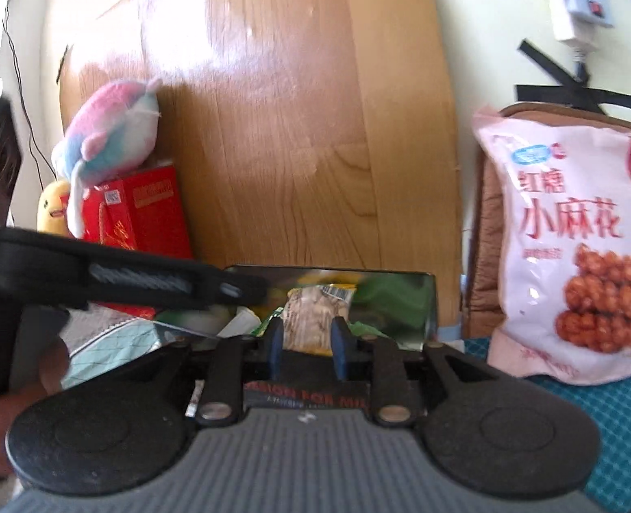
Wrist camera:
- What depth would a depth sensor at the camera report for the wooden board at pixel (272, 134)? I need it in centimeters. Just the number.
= 31.6
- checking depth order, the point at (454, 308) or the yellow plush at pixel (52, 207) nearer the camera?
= point at (454, 308)
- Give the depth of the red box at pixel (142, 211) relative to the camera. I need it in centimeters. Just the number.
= 32.9
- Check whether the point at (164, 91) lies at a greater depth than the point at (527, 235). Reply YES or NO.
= YES
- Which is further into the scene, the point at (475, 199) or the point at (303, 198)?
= point at (303, 198)
